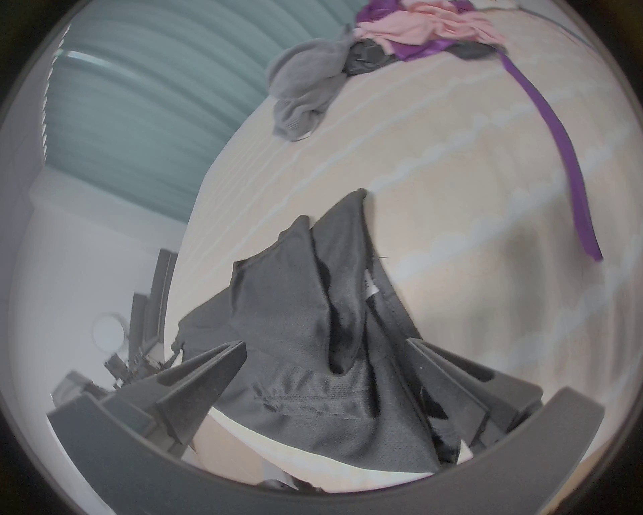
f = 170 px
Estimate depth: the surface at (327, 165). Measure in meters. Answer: 0.198 meters
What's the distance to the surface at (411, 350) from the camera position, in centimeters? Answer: 7.9 centimeters
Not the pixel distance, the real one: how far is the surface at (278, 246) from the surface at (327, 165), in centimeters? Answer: 11.5 centimeters
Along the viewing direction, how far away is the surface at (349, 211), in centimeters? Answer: 14.0 centimeters
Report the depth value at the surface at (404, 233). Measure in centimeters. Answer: 12.0 centimeters
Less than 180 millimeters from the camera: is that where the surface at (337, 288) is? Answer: yes
